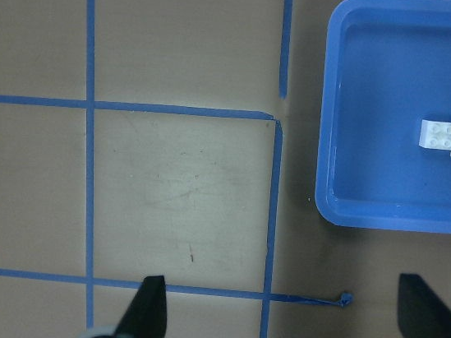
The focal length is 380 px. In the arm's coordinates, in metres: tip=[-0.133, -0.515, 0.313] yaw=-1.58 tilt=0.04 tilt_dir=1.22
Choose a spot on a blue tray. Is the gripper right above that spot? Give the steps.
Blue tray: pixel (410, 60)
Going straight down, the gripper lands at: (276, 162)
Gap right in the image ≈ 0.161 m
Gap up in the image ≈ 0.121 m
Image right, in the arm's axes = (cos(yaw), sin(yaw)) = (cos(-1.58), sin(-1.58)) = (-0.009, -1.000)
Image up, in the arm's axes = (-sin(yaw), cos(yaw)) = (1.000, -0.009)
Move = gap right × image right + gap up × image up = 0.161 × (-0.009, -1.000) + 0.121 × (1.000, -0.009) = (0.120, -0.162) m
Target = tip + move = (-0.133, -0.515) + (0.120, -0.162) = (-0.013, -0.677) m
Length of the move = √(0.120² + (-0.162)²) = 0.202 m
Lined up (within 0.02 m)? 0.202 ≥ 0.02, so no
